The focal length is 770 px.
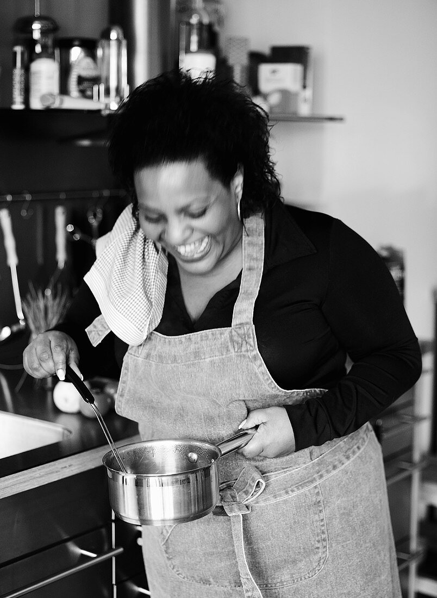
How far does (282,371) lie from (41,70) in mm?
905

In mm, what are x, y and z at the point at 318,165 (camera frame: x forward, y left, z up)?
(2332, -304, 405)

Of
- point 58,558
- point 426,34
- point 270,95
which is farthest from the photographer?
point 426,34

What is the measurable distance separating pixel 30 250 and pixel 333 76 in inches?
40.9

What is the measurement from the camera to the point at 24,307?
6.23 ft

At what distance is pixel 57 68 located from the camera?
171 cm

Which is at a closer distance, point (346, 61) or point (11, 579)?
point (11, 579)

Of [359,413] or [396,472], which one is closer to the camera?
[359,413]

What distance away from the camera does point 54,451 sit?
135 cm

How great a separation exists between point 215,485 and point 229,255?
1.28 feet

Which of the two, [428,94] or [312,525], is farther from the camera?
[428,94]

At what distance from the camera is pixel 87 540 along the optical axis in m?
1.42

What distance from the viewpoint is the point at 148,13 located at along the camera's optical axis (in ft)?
6.07

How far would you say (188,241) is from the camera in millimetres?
1144

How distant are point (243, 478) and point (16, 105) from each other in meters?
0.96

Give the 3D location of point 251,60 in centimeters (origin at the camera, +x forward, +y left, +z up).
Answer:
(219, -10, 68)

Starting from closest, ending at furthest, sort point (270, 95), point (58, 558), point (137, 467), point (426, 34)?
point (137, 467)
point (58, 558)
point (270, 95)
point (426, 34)

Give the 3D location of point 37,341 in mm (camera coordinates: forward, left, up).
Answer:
(1270, 299, -70)

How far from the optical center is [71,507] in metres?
1.39

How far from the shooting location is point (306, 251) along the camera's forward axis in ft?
3.96

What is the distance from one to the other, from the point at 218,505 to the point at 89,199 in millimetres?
1062

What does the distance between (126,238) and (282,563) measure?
597mm

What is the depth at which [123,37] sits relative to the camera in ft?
5.92
